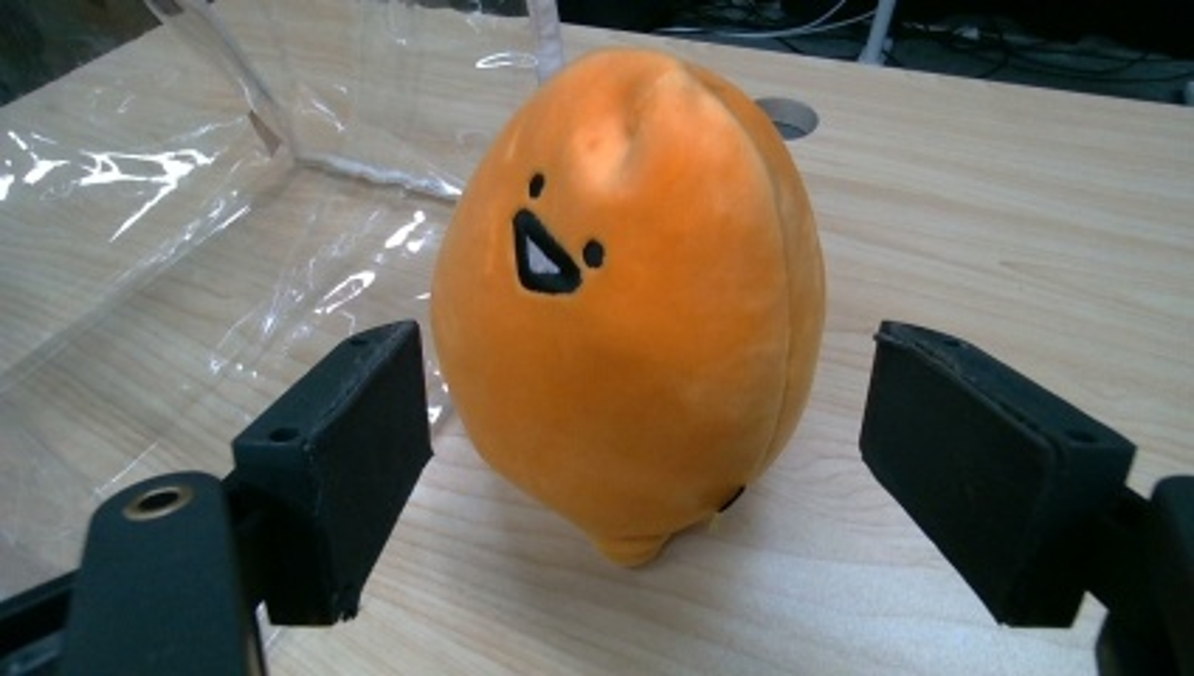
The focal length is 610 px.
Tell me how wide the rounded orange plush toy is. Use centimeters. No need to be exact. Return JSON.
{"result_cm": 11}

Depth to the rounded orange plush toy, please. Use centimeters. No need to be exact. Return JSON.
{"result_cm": 13}

